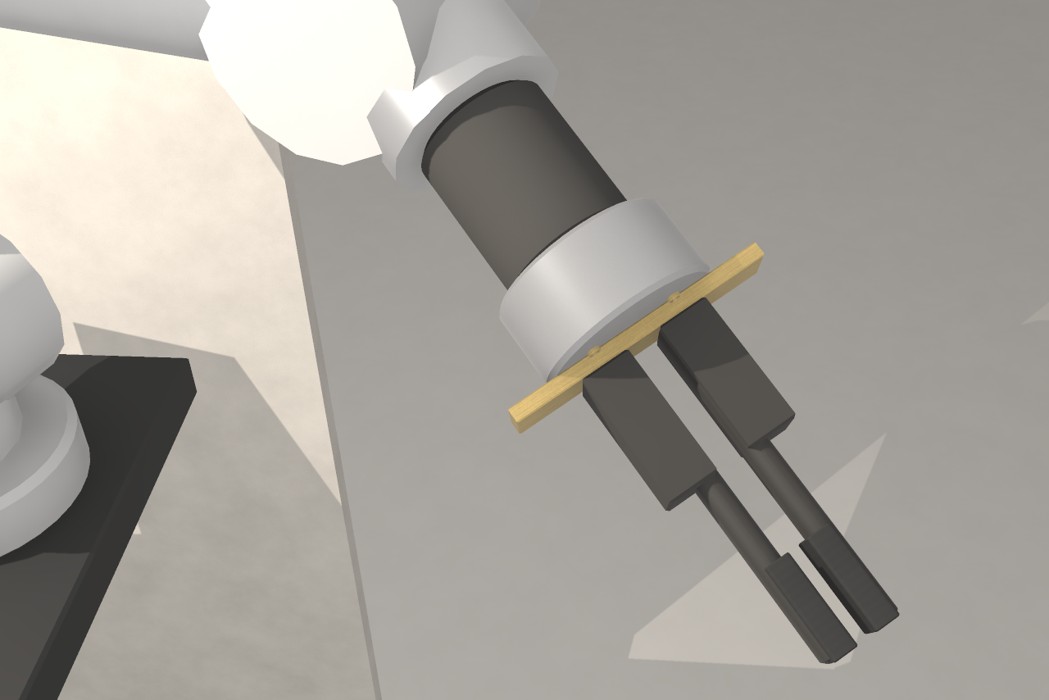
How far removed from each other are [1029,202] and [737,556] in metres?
1.125

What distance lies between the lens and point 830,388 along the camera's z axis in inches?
78.51

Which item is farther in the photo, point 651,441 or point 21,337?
point 21,337

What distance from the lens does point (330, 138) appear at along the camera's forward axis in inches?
18.41

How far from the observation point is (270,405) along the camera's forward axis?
1.034m

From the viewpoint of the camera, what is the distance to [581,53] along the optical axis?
298.9 centimetres

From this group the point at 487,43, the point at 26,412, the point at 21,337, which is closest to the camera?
the point at 487,43

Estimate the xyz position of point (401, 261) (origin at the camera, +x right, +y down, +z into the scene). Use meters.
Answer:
(-0.230, -0.166, 2.320)

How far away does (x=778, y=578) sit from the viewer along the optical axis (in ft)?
1.337

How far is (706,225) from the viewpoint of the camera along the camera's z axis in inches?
93.70

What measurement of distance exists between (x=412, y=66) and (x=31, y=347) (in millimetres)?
286

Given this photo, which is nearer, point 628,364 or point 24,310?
point 628,364

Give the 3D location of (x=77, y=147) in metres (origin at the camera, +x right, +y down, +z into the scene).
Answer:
(-0.321, -0.146, 0.894)

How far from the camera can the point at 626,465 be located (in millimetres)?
1871

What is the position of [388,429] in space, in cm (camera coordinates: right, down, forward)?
(-21.4, 12.4, 195.3)

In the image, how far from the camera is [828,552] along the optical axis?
1.342 feet

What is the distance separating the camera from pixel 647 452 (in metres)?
0.420

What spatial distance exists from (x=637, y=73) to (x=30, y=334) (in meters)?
2.433

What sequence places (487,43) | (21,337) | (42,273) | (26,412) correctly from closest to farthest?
(487,43) → (21,337) → (26,412) → (42,273)

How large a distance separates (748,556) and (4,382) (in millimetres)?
378

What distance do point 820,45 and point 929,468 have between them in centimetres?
145.6

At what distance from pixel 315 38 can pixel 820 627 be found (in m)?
0.266

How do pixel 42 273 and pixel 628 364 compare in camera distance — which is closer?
pixel 628 364
